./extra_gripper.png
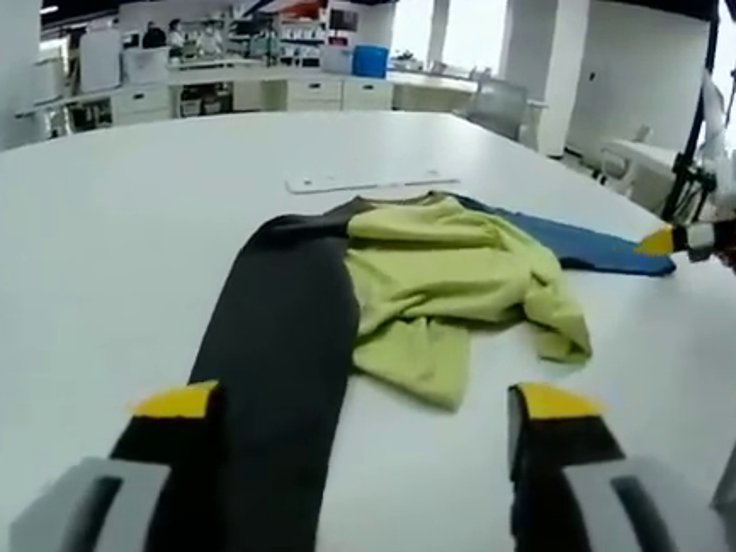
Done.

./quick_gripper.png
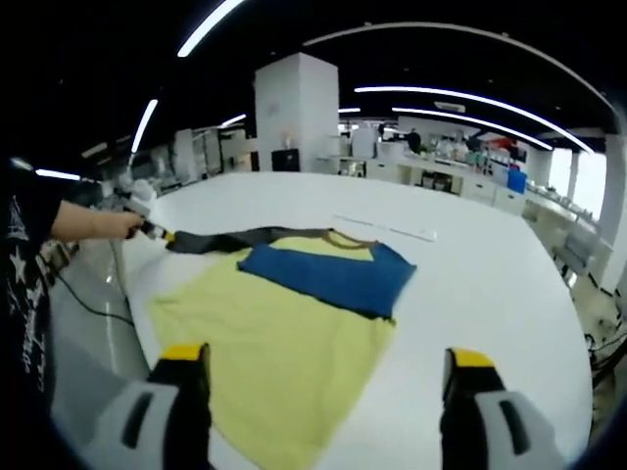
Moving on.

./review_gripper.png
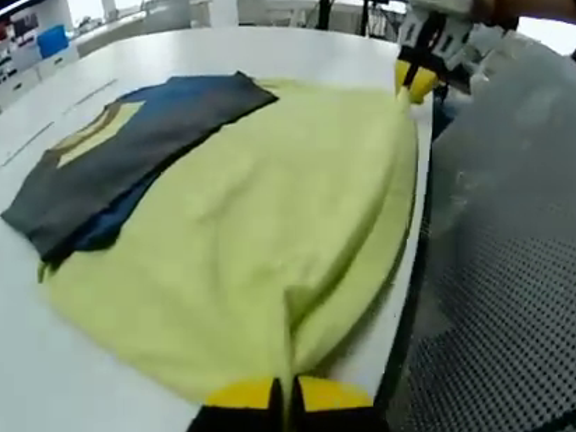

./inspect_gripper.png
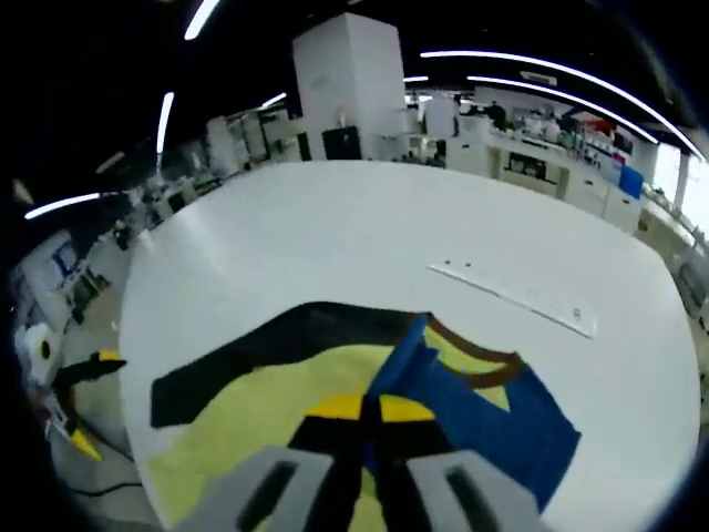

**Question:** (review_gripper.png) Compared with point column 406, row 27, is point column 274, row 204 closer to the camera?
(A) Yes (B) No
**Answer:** (A)

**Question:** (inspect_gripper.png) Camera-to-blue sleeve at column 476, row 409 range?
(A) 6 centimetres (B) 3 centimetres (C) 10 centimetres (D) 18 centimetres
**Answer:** (D)

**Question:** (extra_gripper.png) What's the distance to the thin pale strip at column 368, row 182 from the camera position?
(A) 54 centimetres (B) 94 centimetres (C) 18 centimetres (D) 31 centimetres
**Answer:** (A)

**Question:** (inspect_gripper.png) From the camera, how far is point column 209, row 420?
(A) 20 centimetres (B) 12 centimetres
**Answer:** (A)

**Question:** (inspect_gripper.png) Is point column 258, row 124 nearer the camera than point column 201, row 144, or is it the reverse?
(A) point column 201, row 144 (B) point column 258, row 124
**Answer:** (A)

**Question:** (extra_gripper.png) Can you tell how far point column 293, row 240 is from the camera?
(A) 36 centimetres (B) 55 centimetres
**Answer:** (A)

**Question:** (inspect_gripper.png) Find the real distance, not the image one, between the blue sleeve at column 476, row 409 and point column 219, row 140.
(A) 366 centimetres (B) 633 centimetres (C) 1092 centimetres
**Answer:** (B)

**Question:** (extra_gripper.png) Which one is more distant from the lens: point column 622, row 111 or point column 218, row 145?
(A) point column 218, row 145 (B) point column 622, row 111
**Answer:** (B)

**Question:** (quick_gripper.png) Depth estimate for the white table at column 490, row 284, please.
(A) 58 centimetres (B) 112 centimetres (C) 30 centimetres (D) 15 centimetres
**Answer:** (C)

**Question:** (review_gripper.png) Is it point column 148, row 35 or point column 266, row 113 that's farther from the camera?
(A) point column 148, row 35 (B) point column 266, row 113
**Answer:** (A)

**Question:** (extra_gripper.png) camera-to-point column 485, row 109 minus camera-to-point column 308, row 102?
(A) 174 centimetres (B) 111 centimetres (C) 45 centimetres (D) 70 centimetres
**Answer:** (C)

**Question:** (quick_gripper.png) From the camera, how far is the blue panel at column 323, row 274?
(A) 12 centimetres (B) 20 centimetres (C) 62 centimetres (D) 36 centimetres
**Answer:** (D)

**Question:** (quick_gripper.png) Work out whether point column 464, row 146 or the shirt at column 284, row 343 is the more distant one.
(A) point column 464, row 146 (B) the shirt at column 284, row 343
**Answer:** (A)

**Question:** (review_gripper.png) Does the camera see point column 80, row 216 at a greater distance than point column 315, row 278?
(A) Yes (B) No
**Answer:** (A)

